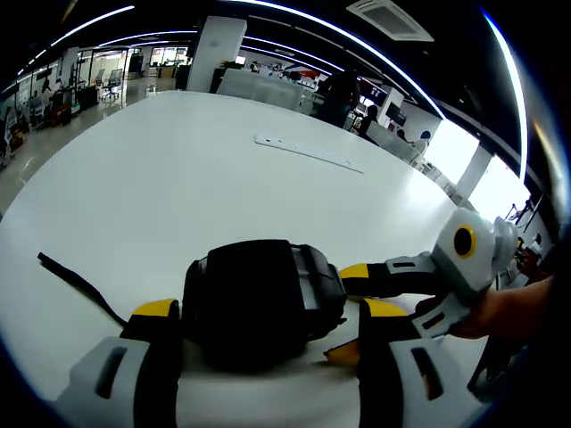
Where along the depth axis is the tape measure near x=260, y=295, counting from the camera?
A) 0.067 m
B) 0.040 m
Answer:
A) 0.067 m
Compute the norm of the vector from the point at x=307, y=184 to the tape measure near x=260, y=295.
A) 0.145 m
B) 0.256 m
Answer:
B) 0.256 m
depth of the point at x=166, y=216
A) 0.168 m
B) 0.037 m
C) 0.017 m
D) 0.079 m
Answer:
A) 0.168 m
